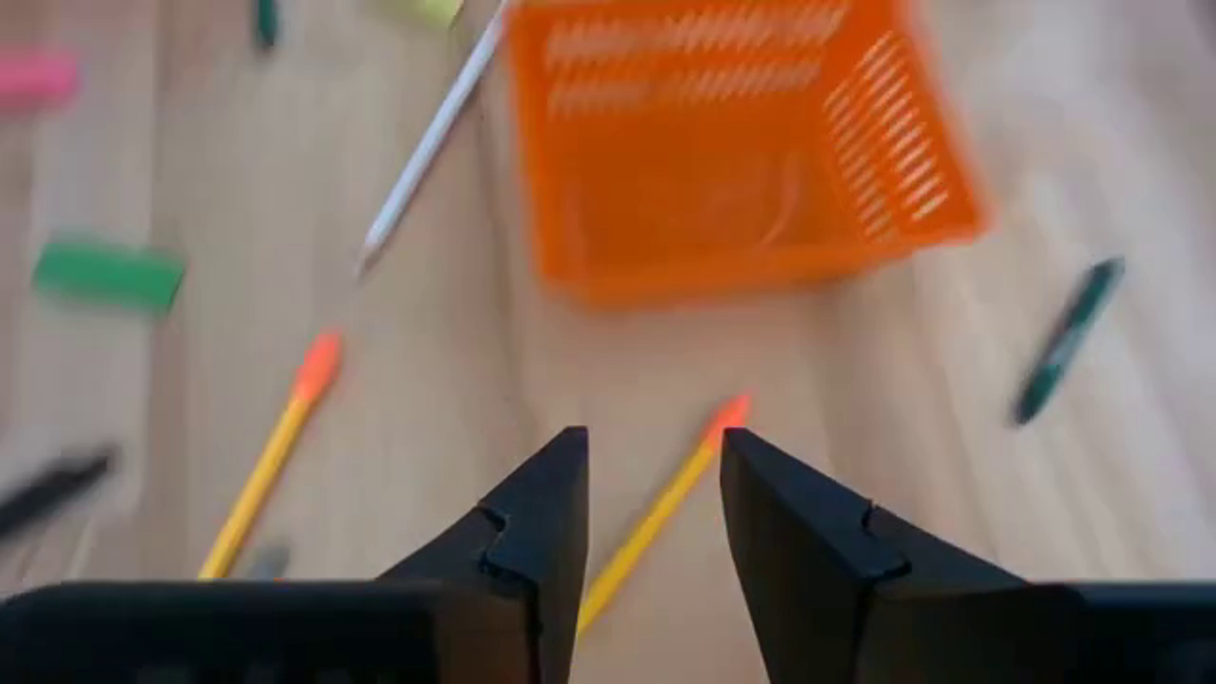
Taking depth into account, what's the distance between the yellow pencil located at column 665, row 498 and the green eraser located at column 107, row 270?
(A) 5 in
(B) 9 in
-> (B) 9 in
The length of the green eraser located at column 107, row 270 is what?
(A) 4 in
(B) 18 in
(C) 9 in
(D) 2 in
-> (D) 2 in
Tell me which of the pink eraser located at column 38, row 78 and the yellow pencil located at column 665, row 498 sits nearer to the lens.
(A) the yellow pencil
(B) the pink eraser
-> (A) the yellow pencil
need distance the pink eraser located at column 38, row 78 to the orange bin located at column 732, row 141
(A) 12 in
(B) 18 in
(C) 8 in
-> (A) 12 in
